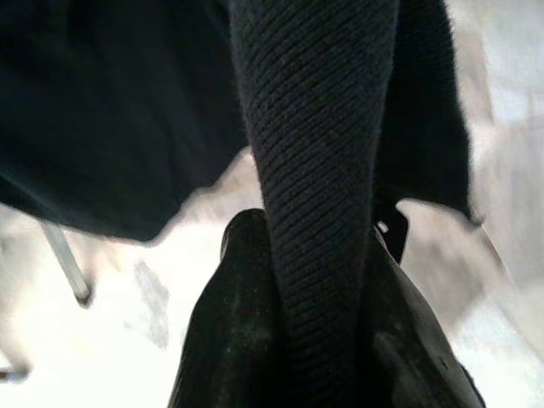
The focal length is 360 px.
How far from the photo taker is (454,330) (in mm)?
633

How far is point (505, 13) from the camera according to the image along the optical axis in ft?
2.706

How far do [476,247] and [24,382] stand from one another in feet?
3.103

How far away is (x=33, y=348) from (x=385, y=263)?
3.020 ft

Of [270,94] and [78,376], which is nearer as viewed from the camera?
[270,94]

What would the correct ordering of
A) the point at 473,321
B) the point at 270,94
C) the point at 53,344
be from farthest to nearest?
the point at 53,344
the point at 473,321
the point at 270,94

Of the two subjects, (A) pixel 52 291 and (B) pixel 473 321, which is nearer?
(B) pixel 473 321

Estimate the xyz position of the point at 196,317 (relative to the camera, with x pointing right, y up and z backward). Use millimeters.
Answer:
(-12, -19, -59)

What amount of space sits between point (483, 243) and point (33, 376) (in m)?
0.939

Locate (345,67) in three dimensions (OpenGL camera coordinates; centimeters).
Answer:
(1.1, 2.1, -5.4)

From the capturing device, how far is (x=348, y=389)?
0.186ft

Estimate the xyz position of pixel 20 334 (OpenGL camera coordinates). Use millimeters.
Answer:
(-545, -282, -776)

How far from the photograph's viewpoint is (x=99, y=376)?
0.714 meters

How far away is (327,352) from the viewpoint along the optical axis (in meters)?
0.056

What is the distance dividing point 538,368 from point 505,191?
12.44 inches

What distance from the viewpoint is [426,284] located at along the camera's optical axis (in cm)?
66.3

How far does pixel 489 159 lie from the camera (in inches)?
28.45

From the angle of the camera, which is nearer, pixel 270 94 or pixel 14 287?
pixel 270 94

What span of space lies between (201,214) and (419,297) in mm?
738

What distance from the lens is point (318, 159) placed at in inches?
2.17

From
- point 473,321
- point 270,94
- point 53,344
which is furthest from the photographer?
point 53,344

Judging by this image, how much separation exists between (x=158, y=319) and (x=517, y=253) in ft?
2.306

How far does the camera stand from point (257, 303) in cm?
5.7
